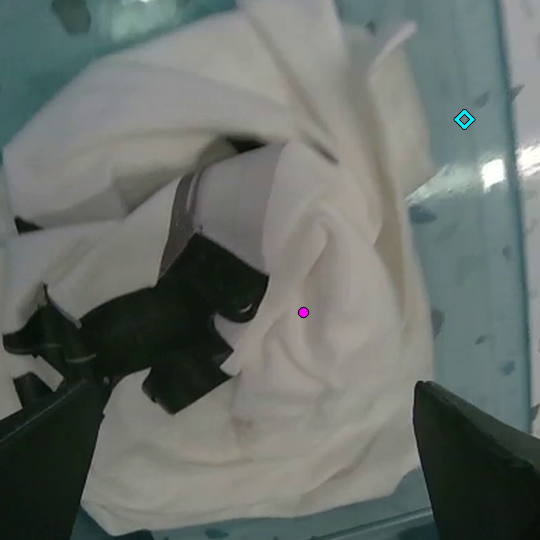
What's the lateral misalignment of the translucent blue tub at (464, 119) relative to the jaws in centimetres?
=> 9.7 cm to the right.
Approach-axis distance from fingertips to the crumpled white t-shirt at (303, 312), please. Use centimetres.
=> 6.5 cm.
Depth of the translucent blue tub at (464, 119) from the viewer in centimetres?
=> 26.2 cm.
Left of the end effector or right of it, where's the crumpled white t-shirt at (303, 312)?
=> Right.
